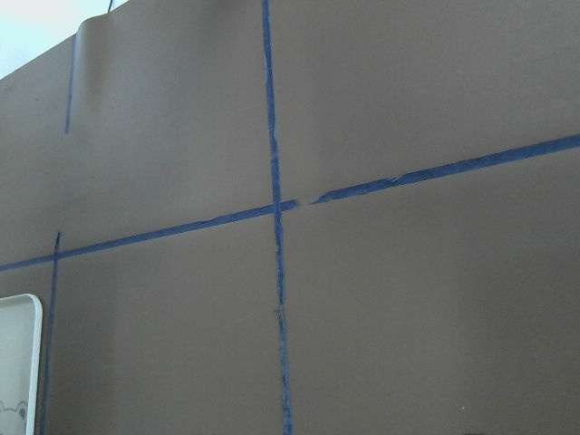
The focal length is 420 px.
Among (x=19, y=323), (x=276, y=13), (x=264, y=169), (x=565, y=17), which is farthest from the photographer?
(x=19, y=323)

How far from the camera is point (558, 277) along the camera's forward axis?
0.32 metres

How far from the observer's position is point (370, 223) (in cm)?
40.3

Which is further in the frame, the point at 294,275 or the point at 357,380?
the point at 294,275

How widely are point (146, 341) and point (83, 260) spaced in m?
0.18

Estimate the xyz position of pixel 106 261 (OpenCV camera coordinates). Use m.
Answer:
(-0.258, 0.063, 0.585)

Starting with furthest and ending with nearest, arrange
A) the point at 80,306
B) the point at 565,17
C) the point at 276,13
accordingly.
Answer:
the point at 80,306 → the point at 276,13 → the point at 565,17

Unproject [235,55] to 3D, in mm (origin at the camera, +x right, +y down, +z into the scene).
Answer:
(-72, -205, 536)

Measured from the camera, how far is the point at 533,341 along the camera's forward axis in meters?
0.32

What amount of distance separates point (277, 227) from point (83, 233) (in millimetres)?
339

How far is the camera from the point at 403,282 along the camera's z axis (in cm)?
37.6

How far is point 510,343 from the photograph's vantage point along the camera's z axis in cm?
32.6

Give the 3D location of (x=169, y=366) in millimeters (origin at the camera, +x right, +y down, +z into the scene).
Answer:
(-142, 177, 492)

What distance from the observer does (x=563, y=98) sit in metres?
0.34

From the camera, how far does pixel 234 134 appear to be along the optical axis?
20.12 inches

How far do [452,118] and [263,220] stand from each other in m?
0.22

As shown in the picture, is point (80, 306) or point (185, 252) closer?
point (185, 252)

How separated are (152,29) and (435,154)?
1.576 ft

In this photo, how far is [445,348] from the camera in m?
0.35

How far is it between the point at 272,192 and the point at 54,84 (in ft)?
1.75

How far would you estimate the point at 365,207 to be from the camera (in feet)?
1.34

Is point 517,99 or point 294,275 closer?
point 517,99

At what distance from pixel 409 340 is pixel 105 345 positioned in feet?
1.31
